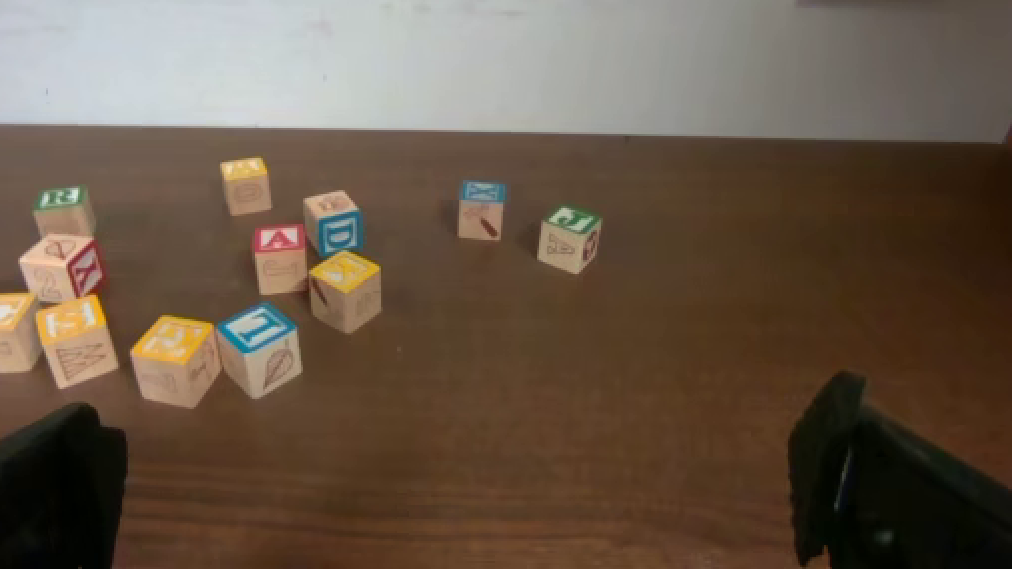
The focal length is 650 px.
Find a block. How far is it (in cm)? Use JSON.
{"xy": [175, 351], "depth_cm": 31.4}
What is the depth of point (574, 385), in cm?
34.1
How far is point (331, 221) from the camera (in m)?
0.432
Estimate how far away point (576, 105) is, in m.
0.631
